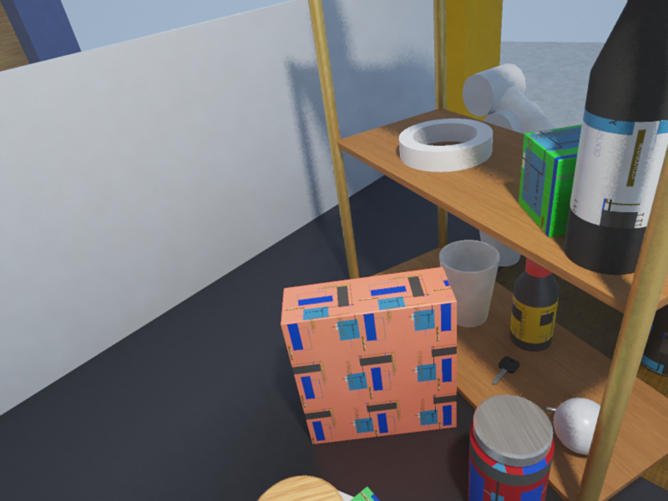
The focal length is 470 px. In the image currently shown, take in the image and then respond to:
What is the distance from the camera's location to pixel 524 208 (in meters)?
0.436

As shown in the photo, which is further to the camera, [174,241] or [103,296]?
[174,241]

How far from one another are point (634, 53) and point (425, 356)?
320 millimetres

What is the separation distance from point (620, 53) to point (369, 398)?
1.289 feet

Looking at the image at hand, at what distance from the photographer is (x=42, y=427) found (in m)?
0.641

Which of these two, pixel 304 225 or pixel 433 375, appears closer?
pixel 433 375

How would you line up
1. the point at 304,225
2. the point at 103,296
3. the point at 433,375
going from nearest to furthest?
the point at 433,375 < the point at 103,296 < the point at 304,225

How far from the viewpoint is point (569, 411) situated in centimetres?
48.4

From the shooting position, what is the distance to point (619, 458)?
48.7cm

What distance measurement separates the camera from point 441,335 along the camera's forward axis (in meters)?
0.473

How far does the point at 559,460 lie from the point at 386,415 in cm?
18.5

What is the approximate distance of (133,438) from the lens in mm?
605

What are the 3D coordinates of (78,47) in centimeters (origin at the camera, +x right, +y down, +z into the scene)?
(-131.7, -105.0, 243.1)

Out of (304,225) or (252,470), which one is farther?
(304,225)

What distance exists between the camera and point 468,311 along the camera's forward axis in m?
0.654

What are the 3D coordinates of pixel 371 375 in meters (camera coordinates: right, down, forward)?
(0.040, 0.133, 0.501)

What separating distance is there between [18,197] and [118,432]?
33.2 cm

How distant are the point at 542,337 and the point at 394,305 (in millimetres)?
265

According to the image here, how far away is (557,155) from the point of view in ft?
1.198

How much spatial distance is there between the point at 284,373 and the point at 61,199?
390 mm

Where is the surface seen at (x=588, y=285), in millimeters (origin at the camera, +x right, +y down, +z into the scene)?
(185, 25, 343)

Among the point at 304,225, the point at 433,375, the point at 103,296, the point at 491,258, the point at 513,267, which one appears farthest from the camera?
the point at 304,225

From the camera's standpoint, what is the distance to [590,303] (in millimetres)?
693
